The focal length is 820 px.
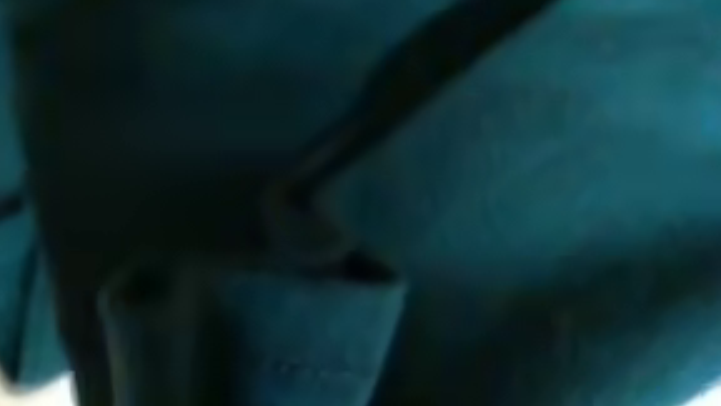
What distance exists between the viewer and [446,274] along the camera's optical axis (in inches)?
9.36

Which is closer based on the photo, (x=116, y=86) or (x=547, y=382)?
(x=116, y=86)

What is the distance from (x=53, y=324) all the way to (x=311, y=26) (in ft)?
0.387

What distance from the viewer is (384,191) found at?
0.227m

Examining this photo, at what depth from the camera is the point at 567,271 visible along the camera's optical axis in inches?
9.84

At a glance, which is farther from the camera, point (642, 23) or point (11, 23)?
point (642, 23)

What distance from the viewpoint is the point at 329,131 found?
220 millimetres

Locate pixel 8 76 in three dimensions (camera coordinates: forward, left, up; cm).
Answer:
(20.1, 9.1, 3.3)

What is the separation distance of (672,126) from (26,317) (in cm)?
19.6

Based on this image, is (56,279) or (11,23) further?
(56,279)

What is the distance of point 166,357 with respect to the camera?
103mm

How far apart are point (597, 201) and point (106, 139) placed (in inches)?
5.48

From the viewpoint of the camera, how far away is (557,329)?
25.2cm

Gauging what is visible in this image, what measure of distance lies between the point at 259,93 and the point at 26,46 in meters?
0.061

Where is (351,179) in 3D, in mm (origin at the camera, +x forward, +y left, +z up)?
(223, 3, 6)

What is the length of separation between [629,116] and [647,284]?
0.171 ft

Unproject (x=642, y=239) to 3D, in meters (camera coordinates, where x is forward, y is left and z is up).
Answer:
(0.253, -0.080, -0.011)

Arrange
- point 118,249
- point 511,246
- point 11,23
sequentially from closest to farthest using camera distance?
1. point 11,23
2. point 118,249
3. point 511,246

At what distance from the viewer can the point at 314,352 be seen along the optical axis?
108 mm

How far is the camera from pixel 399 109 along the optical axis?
0.222 metres

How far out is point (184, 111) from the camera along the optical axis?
0.211 meters

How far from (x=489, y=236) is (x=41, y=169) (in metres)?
0.126

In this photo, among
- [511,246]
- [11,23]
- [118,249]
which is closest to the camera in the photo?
[11,23]
